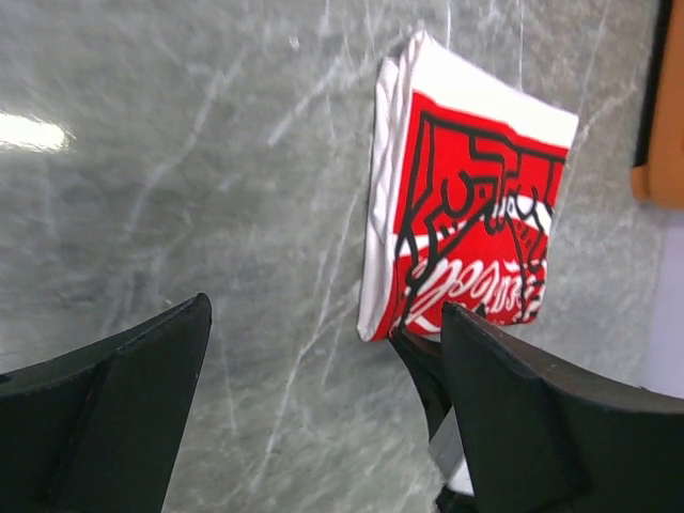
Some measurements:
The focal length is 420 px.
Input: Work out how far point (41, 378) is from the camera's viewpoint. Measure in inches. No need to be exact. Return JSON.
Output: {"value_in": 3}
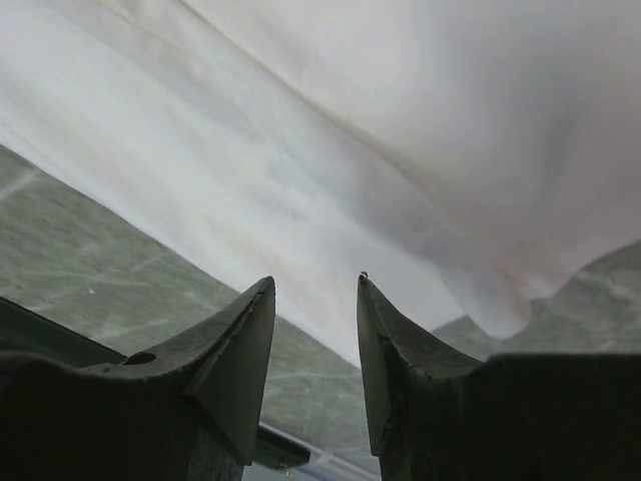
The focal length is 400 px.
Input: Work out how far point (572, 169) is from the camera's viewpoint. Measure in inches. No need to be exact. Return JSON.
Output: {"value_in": 6}
